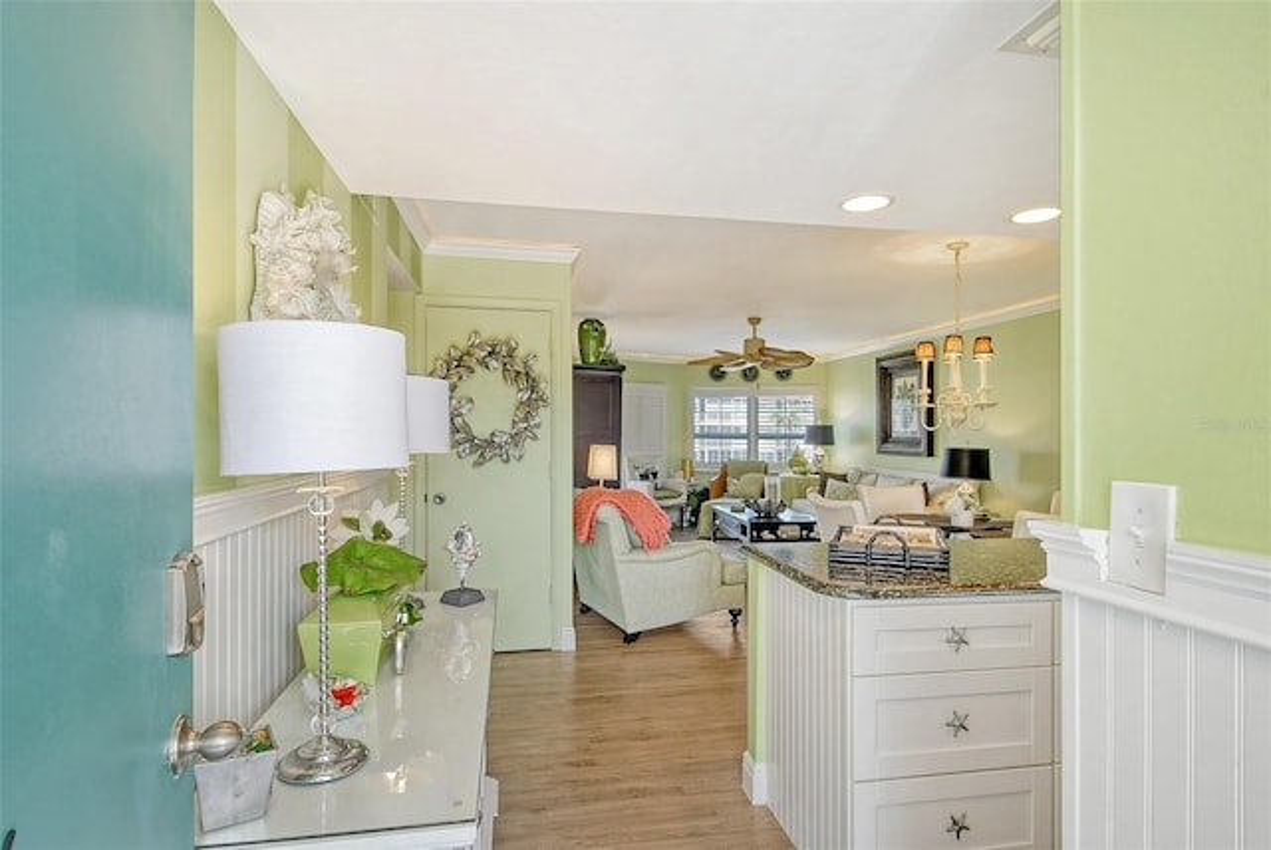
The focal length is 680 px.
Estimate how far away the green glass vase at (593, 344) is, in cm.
516.8
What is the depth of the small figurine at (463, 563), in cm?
231.9
